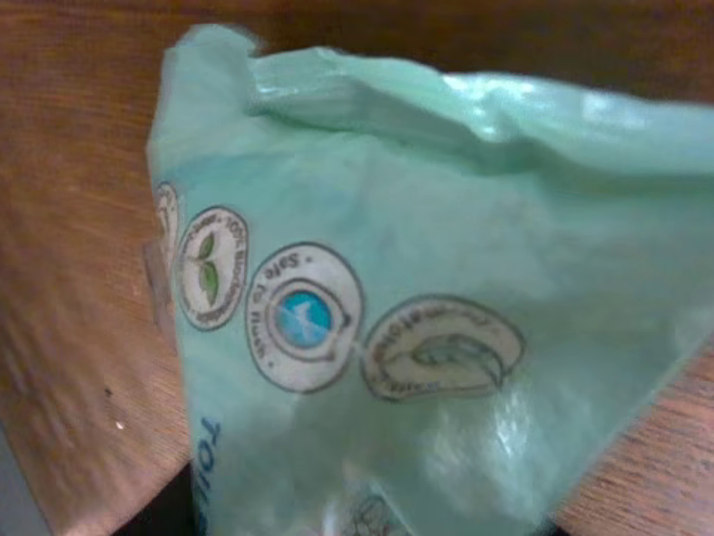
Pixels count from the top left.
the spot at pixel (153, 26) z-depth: 9.6 centimetres
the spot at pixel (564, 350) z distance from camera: 6.8 centimetres
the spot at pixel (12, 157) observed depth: 14.7 centimetres
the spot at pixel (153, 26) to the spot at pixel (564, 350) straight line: 9.7 centimetres
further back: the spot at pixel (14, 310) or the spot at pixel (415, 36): The spot at pixel (14, 310)
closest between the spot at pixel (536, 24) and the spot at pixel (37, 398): The spot at pixel (536, 24)
